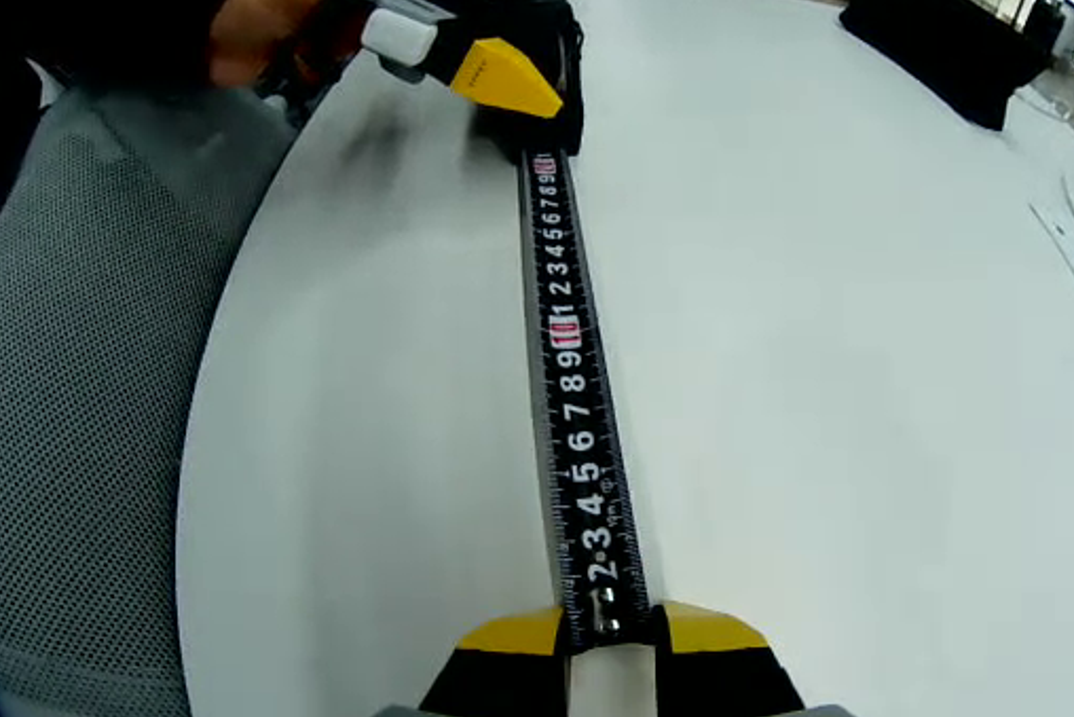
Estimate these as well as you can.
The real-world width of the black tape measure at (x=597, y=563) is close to 1 inch.
